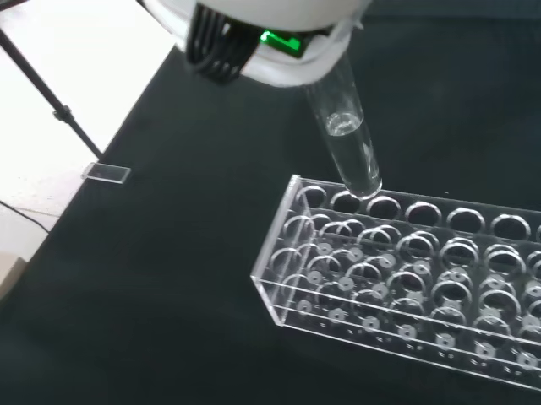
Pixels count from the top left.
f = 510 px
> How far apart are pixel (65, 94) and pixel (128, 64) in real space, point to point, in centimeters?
~19.3 centimeters
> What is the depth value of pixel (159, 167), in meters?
Around 0.486 meters.
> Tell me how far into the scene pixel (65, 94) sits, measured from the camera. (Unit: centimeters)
Depth: 145.9 centimeters.
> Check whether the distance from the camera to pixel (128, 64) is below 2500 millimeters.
Yes
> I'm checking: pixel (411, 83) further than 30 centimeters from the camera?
Yes
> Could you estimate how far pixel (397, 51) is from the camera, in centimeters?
Roughly 51.0 centimeters.
